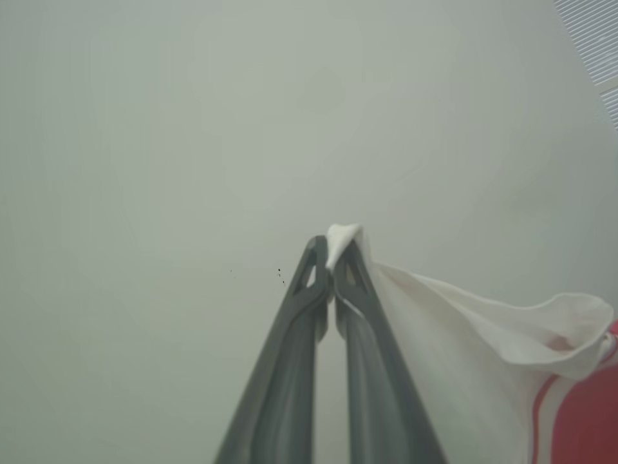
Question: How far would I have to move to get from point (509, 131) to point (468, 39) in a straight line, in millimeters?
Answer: 249 millimeters.

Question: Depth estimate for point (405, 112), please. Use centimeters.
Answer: 68.4 centimeters.

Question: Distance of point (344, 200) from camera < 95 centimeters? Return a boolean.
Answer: True

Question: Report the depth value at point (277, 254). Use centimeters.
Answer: 63.4 centimeters.

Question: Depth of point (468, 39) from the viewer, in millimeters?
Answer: 713 millimeters.

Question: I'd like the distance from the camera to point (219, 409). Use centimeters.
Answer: 56.5 centimeters.

